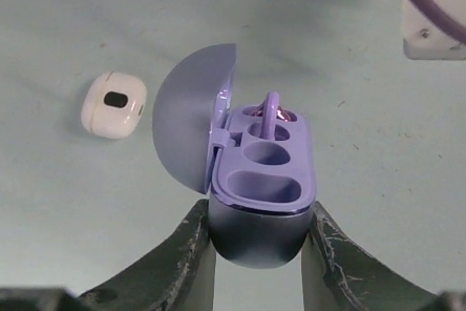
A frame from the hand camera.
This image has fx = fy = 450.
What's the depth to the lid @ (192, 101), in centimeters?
11.3 cm.
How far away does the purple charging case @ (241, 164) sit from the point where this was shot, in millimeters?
118 mm.
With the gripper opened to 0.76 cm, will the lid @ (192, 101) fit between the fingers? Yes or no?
No.
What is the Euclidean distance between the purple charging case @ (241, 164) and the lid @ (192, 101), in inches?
0.8 in.
